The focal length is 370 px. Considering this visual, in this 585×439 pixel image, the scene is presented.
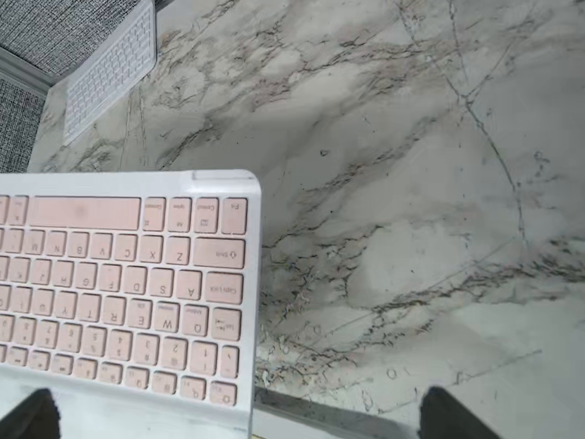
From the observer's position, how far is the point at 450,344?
0.231 metres

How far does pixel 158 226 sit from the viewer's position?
0.203 m

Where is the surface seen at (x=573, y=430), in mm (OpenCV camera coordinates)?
(128, 91, 197)

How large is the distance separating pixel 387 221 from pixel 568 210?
94mm

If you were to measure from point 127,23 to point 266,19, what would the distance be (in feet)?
1.060

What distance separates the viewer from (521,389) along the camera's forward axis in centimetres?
21.0

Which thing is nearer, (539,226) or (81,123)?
(539,226)

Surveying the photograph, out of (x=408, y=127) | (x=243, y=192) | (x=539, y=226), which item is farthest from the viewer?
(x=408, y=127)

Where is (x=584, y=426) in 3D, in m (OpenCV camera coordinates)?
(0.131, 0.088, 0.195)

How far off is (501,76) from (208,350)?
0.239m

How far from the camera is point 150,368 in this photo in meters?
0.192

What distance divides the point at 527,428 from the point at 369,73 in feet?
0.784

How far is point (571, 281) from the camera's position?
21.1cm

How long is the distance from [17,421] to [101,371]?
136mm

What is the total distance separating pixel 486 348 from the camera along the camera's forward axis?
22.2 cm

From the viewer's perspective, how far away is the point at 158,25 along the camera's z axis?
0.544m

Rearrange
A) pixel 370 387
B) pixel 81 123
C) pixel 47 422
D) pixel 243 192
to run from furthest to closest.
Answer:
pixel 81 123 → pixel 370 387 → pixel 243 192 → pixel 47 422

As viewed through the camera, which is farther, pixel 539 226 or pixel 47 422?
pixel 539 226

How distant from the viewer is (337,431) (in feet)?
0.818

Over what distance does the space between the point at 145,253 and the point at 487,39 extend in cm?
25.9

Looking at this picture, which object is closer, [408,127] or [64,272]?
[64,272]

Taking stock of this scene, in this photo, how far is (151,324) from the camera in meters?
0.195

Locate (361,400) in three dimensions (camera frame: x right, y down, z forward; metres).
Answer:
(0.042, 0.107, 0.250)
